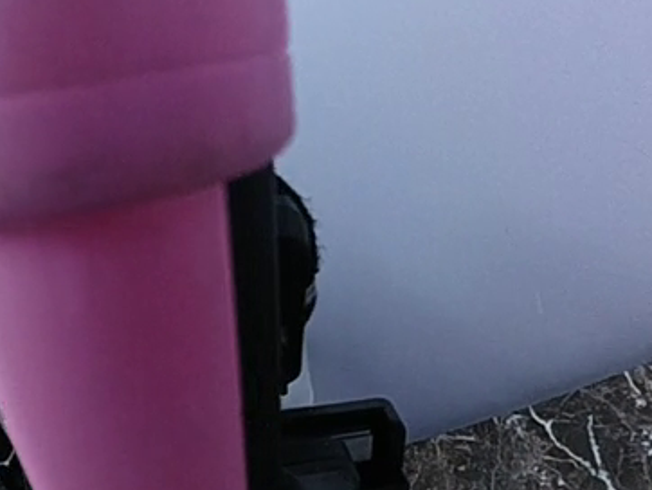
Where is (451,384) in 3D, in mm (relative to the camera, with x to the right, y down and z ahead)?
(146, 159, 693)

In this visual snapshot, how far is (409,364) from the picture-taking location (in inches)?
26.90

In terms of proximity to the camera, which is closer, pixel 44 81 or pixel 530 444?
pixel 44 81

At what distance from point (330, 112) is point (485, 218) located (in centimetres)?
19.5

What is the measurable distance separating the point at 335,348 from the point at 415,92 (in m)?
0.28

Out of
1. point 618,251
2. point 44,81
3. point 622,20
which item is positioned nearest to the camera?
point 44,81

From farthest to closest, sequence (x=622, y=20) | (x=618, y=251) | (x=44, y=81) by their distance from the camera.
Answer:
1. (x=618, y=251)
2. (x=622, y=20)
3. (x=44, y=81)

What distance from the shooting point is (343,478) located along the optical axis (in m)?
0.15

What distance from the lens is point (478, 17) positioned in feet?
1.86

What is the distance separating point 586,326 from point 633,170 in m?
0.19

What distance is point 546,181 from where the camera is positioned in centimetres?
62.3

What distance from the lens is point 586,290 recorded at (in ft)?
2.18

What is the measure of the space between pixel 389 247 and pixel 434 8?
24.6cm

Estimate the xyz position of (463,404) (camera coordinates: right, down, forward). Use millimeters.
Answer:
(165, 186, 702)

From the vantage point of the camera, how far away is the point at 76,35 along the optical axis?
42mm

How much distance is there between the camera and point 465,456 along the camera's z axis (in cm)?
59.8

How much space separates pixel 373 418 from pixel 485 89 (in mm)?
479

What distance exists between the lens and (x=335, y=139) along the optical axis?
1.975ft

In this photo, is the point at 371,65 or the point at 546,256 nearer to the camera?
the point at 371,65

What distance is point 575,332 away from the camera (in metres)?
0.68

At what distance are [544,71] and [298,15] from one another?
0.25 m

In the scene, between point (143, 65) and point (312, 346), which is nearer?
point (143, 65)

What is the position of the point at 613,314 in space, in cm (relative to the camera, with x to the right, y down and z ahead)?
(34.0, 7.9, 67.4)
